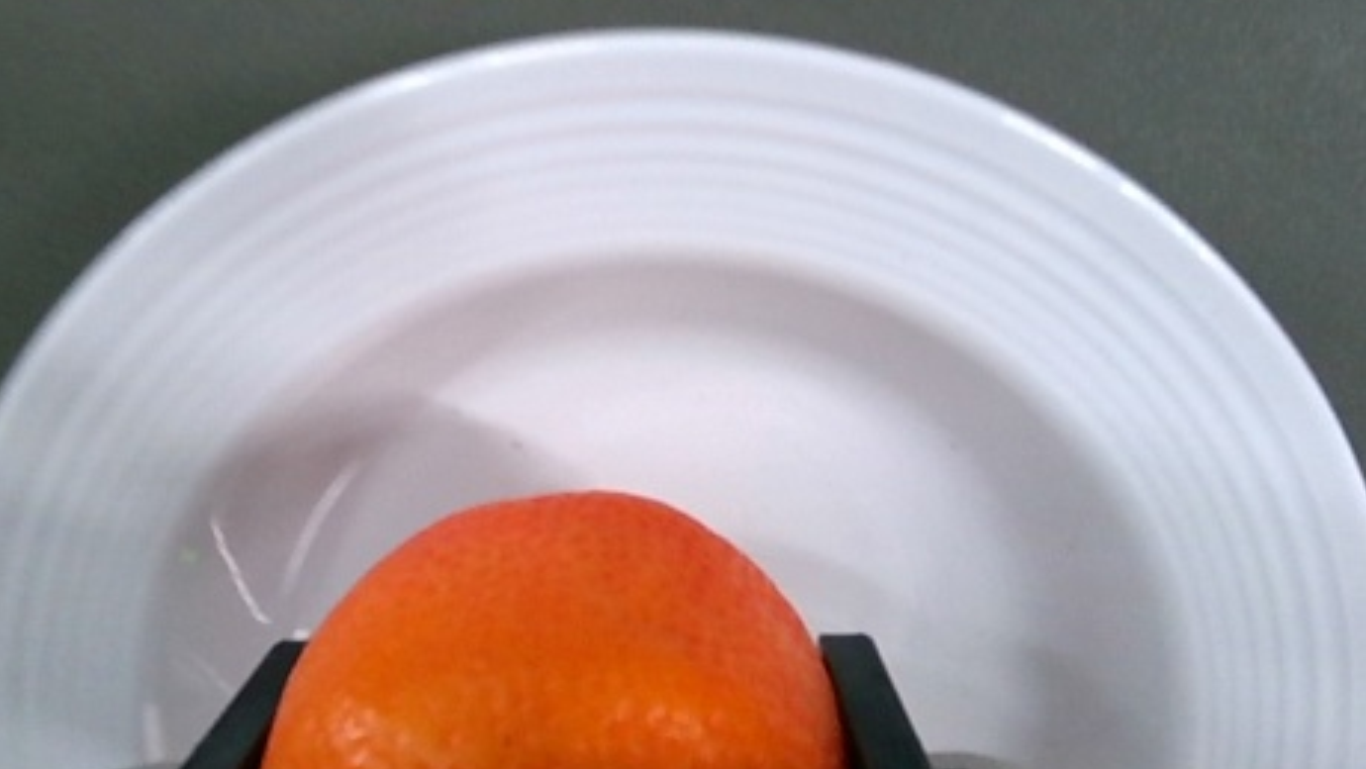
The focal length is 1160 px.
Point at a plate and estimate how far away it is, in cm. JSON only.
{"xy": [791, 289], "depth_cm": 16.9}
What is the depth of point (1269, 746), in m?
0.177
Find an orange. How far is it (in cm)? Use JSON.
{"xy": [559, 749], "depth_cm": 10.6}
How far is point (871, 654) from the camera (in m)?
0.146
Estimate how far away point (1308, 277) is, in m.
0.189
